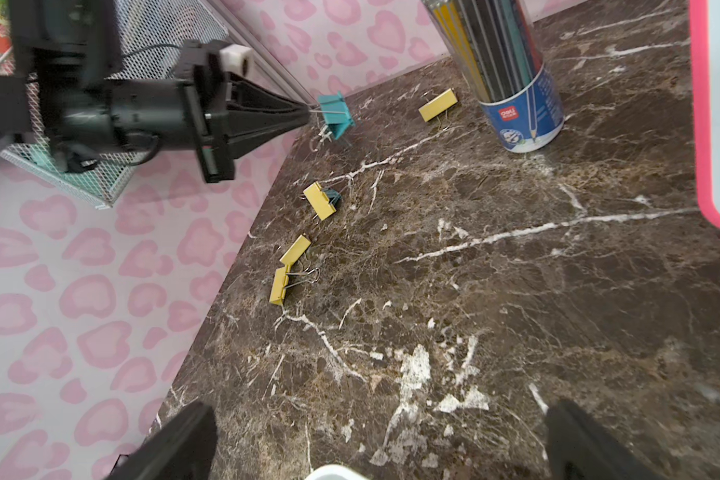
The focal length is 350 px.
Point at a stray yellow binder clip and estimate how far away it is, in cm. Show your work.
Location: (283, 270)
Opposite edges: (275, 304), (284, 265)
Apparent size = sqrt((284 - 275)**2 + (304 - 265)**2) = 40 px
True size ~ 5.5 cm
Distance = focal length * true size / apparent size = 350 * 5.5 / 40 = 48.1 cm
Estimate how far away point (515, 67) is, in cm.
29.6
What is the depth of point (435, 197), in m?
0.417
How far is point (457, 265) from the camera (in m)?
0.352
